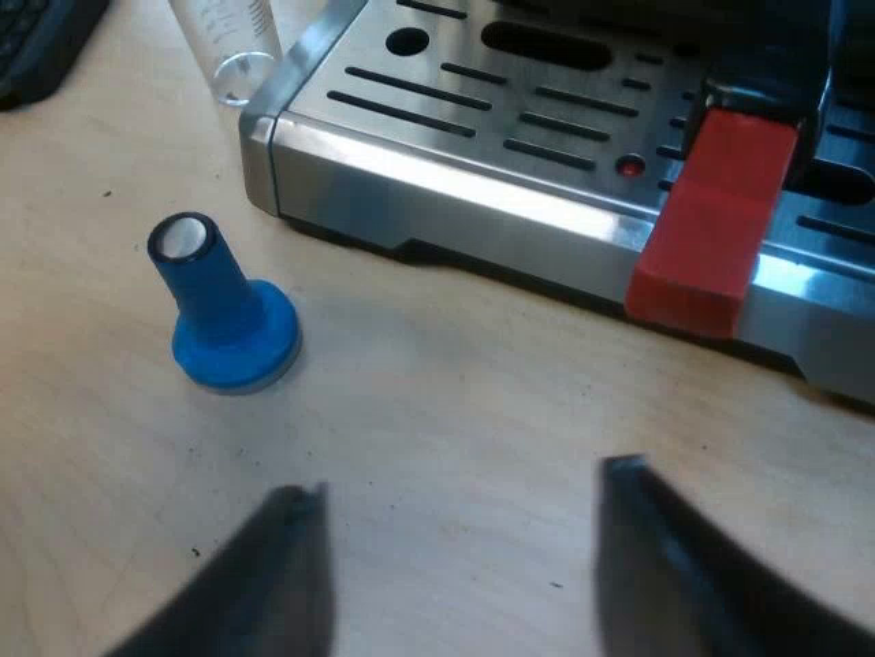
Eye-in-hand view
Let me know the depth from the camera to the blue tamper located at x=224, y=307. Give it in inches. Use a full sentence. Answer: The depth of the blue tamper located at x=224, y=307 is 12.3 in.
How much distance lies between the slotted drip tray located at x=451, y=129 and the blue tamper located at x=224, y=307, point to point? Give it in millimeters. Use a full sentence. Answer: The Euclidean distance from the slotted drip tray located at x=451, y=129 to the blue tamper located at x=224, y=307 measures 113 mm.
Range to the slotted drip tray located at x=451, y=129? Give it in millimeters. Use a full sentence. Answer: In camera coordinates, the slotted drip tray located at x=451, y=129 has a depth of 332 mm.
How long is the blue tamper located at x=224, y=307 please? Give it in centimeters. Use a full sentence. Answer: The longest measurement of the blue tamper located at x=224, y=307 is around 7.4 cm.
